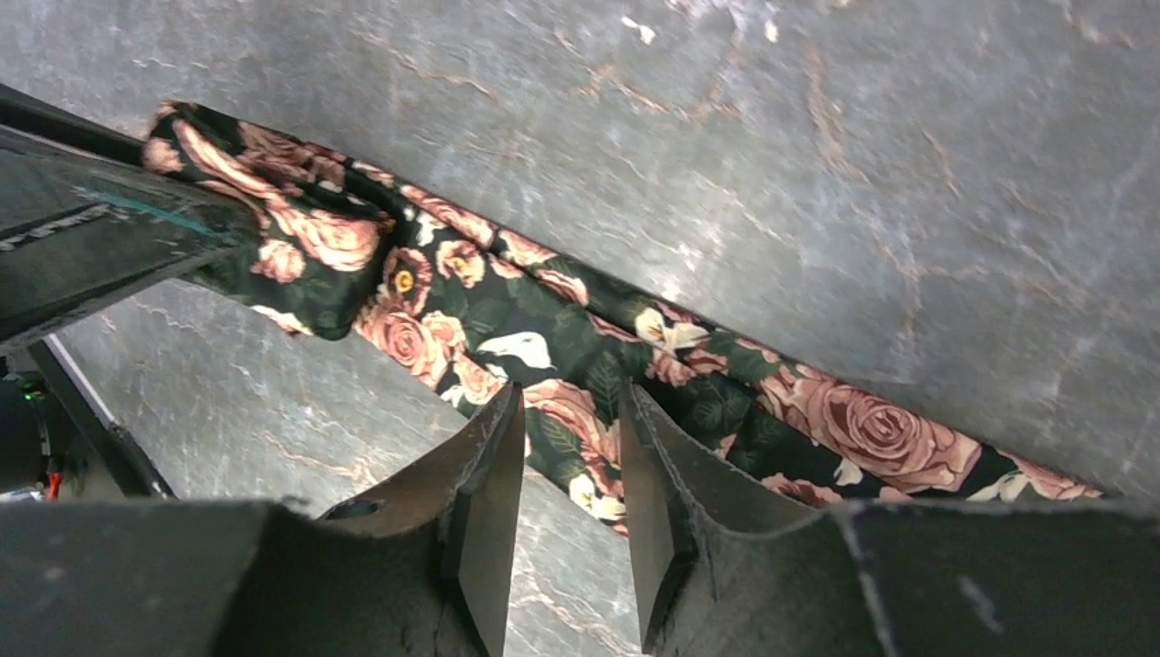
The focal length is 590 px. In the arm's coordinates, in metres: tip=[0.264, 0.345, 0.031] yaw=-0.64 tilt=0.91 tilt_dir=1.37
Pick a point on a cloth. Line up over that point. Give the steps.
Cloth: at (376, 260)
Going straight down, the gripper lands at: (590, 389)
Gap right in the image ≈ -0.073 m
Gap up in the image ≈ 0.035 m
Image right, in the arm's axes = (cos(yaw), sin(yaw)) = (cos(-0.64), sin(-0.64)) = (0.802, -0.597)
Image up, in the arm's axes = (-sin(yaw), cos(yaw)) = (0.597, 0.802)
Move = gap right · image right + gap up · image up = -0.073 · (0.802, -0.597) + 0.035 · (0.597, 0.802) = (-0.038, 0.072) m
New position = tip + move = (0.264, 0.345) + (-0.038, 0.072) = (0.226, 0.417) m
Length of the move = √((-0.038)² + 0.072²) = 0.081 m
Lined up before moving (within 0.02 m)? 0.081 ≥ 0.02, so no
